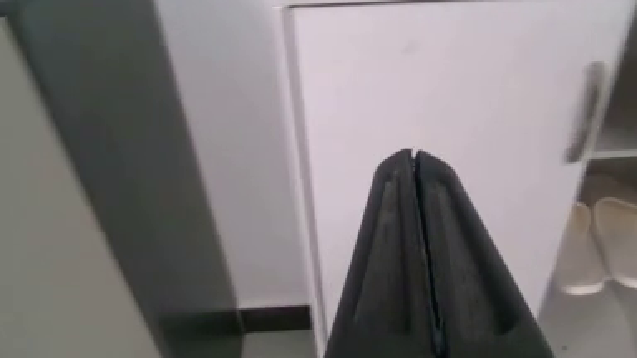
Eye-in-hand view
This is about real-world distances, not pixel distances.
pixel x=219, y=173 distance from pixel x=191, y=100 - 4.8 in
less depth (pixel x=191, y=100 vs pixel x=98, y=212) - pixel x=98, y=212
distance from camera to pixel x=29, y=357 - 24.0 in
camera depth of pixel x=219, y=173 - 31.0 in
